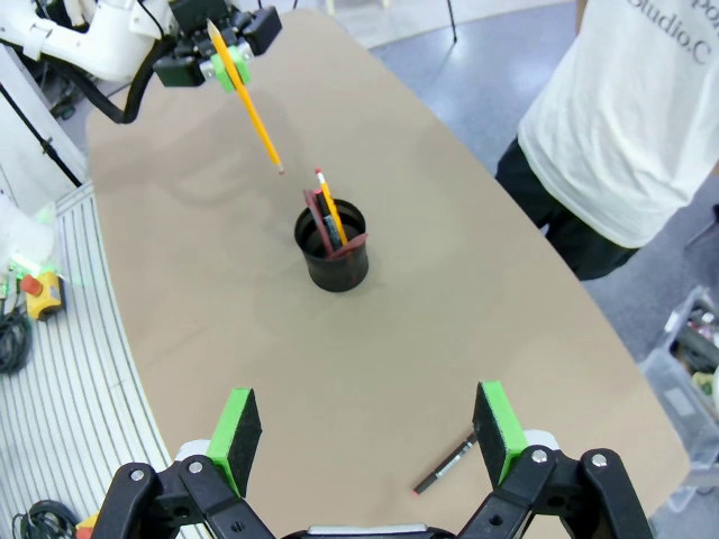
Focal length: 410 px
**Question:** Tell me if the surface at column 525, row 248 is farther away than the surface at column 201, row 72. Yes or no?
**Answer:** Yes

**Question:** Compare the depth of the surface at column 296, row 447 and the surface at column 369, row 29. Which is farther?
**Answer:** surface at column 369, row 29

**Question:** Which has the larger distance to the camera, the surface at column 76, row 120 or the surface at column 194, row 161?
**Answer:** surface at column 76, row 120

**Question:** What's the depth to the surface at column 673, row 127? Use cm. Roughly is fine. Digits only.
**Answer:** 43

